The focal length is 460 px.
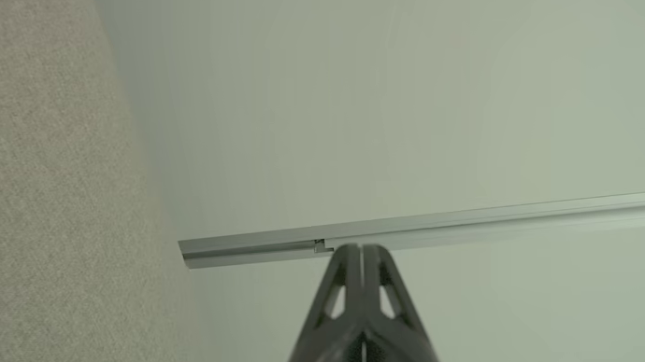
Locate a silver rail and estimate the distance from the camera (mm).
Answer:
[567, 215], 796 mm

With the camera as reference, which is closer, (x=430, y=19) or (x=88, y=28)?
(x=88, y=28)

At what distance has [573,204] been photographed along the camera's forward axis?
2.570 ft

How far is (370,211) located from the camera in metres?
0.792

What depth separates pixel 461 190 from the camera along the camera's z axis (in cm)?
77.4

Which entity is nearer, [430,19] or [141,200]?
[141,200]

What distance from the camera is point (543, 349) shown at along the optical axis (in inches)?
36.73

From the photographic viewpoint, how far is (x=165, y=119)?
72.2 centimetres

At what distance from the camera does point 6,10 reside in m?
0.260

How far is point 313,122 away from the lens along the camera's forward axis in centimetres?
72.7

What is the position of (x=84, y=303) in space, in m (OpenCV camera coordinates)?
(-0.141, 0.074, 0.279)

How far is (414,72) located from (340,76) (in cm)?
11.2

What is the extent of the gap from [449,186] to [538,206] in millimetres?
177

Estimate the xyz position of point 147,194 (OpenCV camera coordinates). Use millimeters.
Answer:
(-149, 13, 408)

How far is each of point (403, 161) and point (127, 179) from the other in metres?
0.477

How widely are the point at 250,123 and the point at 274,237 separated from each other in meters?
0.211

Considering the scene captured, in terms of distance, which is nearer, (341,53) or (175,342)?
(175,342)

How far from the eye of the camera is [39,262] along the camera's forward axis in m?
0.246
